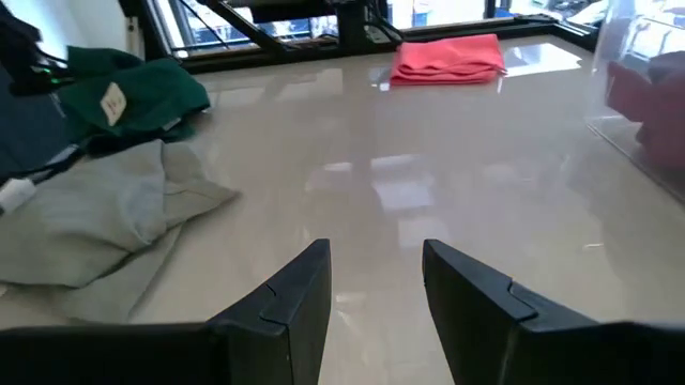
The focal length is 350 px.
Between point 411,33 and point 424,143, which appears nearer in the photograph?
point 424,143

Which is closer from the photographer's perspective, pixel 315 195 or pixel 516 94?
pixel 315 195

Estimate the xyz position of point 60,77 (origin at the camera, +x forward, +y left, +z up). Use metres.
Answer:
(0.622, 0.511, 0.209)

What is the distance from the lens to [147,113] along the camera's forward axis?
0.40 meters

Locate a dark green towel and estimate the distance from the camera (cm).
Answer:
(135,91), 40.7 cm

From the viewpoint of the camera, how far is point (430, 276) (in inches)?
3.95

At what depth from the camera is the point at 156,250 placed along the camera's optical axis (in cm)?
27.0

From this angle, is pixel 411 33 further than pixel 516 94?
Yes

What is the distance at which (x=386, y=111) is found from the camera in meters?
0.44

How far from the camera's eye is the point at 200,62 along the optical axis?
0.62 m

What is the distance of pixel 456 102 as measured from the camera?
448mm

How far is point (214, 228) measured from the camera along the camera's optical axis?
29.2cm

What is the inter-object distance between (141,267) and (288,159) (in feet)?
0.55

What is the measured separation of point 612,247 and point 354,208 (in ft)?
0.61

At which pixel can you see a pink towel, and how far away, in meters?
(450, 56), 0.540 meters

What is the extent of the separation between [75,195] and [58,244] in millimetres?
59

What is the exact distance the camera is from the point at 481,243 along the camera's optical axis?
25.6 centimetres

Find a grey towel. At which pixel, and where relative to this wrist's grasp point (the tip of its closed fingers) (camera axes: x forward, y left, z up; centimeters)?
[96,224], offset (15.2, 19.8, -0.3)

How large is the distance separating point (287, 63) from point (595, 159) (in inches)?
19.56

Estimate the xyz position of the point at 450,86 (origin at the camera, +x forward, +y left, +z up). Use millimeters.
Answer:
(489, -139, 151)
